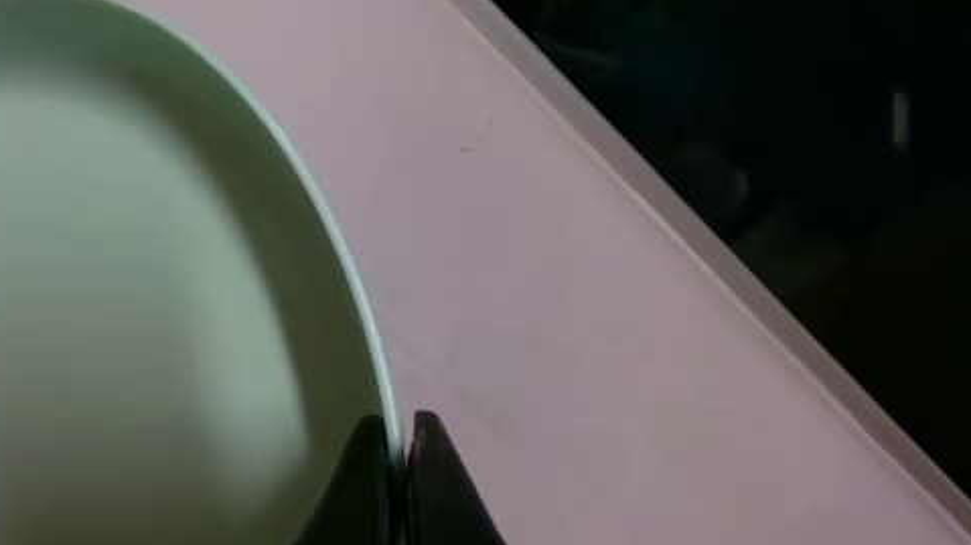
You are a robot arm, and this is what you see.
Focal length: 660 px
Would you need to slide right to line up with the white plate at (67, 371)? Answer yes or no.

No.

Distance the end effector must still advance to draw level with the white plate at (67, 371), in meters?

0.04 m.

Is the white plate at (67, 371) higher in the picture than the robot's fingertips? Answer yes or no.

Yes.

